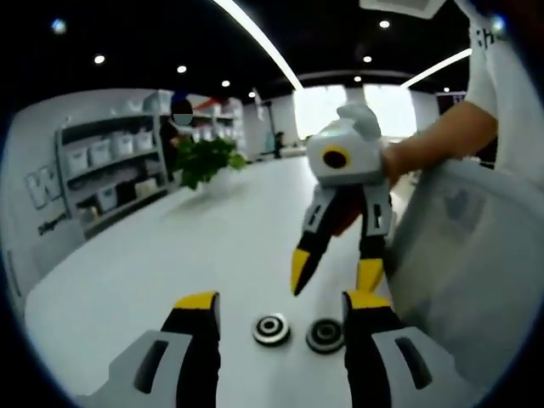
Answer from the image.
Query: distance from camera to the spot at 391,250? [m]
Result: About 0.26 meters
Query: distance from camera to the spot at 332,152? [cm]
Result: About 16 centimeters
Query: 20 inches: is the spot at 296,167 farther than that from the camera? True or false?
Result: True
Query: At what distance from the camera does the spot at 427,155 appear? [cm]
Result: About 19 centimeters
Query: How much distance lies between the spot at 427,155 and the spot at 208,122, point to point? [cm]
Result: About 378 centimeters
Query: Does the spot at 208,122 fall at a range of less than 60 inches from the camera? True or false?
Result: False
